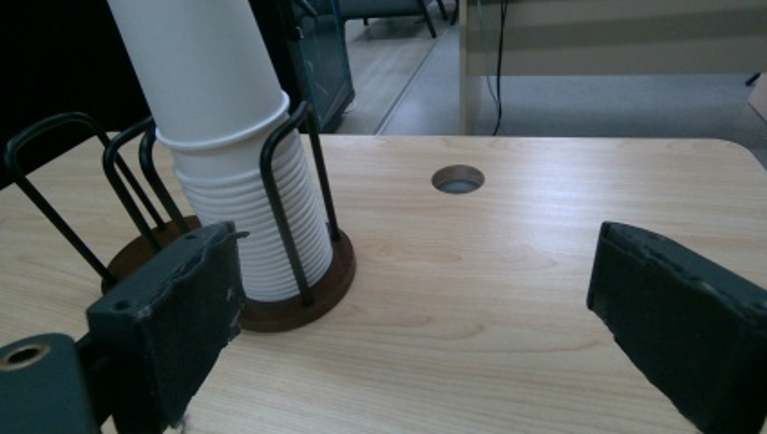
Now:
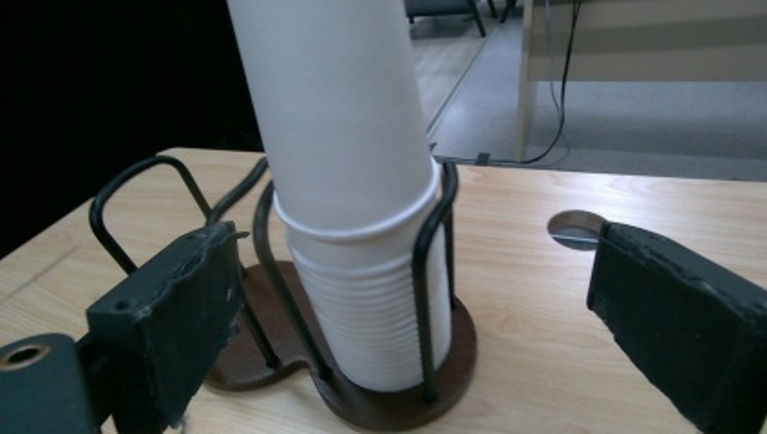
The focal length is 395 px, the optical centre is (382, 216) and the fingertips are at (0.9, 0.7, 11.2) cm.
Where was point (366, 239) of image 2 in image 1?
[225, 147]
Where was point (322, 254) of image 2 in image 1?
[195, 167]
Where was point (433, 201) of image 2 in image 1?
[279, 122]
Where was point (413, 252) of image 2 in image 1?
[260, 160]
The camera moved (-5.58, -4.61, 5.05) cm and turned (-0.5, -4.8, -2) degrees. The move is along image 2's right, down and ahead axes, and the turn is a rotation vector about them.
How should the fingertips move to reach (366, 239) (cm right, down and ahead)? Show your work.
In image 1: (225, 147)
Lens distortion: small
With the camera's turn undone = (225, 147) rotated by (0.5, 4.8, 2) degrees = (264, 141)
Disparity in x = 264 − 366 = -102 px
Pixels from centre = 264 − 382 = -118 px
Depth = (focal length × move right − pixels from centre × move ahead) ÷ disparity = (395 × (-5.58) − (-118) × 5.05) ÷ (-102) = (-2204.1 − (-595.9)) ÷ (-102) = -1608.2 ÷ (-102) = 15.8 cm
Right of the camera = (x − centre x) × depth ÷ focal length = (366 − 382) × 15.8 ÷ 395 = -0.6 cm
Down from the camera = (y − centre y) × depth ÷ focal length = (239 − 216) × 15.8 ÷ 395 = 0.9 cm
Offset = (right, down, depth) − fingertips = (-0.6, 0.9, 15.8) − (0.9, 0.7, 11.2) = (-1.5, 0.2, 4.6) cm
If I closed now, would that point be between the fingertips? no
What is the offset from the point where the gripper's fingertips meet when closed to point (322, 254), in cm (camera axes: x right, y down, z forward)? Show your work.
In image 1: (195, 167)
Lens distortion: small
With the camera's turn undone = (195, 167) rotated by (0.5, 4.8, 2) degrees = (236, 160)
Disparity in y = 160 − 254 = -94 px
Pixels from centre = 160 − 216 = -56 px
Depth = (focal length × move down − pixels from centre × move ahead) ÷ disparity = (395 × (-4.61) − (-56) × 5.05) ÷ (-94) = (-1820.95 − (-282.8)) ÷ (-94) = -1538.15 ÷ (-94) = 16.4 cm
Right of the camera = (x − centre x) × depth ÷ focal length = (322 − 382) × 16.4 ÷ 395 = -2.5 cm
Down from the camera = (y − centre y) × depth ÷ focal length = (254 − 216) × 16.4 ÷ 395 = 1.6 cm
Offset = (right, down, depth) − fingertips = (-2.5, 1.6, 16.4) − (0.9, 0.7, 11.2) = (-3.4, 0.9, 5.2) cm
If I closed now, would that point be between the fingertips? no
